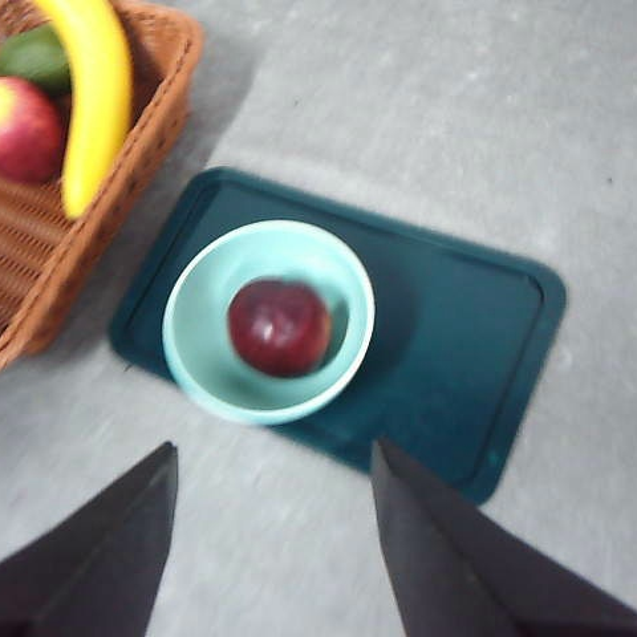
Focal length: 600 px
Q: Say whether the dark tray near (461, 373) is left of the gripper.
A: No
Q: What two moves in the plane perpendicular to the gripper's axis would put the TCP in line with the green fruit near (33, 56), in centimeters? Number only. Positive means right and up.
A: [-17, 9]
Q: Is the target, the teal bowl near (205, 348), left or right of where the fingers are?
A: left
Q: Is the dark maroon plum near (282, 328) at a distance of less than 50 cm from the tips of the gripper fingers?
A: Yes
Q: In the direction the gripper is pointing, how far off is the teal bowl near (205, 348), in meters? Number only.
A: 0.23
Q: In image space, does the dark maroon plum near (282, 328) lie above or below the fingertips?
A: Above
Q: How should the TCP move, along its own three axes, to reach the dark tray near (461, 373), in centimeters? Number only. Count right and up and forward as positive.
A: [11, -9, 22]
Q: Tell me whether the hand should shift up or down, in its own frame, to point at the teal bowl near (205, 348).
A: down
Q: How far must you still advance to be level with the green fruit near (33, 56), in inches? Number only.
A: 15
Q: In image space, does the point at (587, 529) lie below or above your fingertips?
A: Below
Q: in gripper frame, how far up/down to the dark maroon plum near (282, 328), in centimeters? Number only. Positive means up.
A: -5
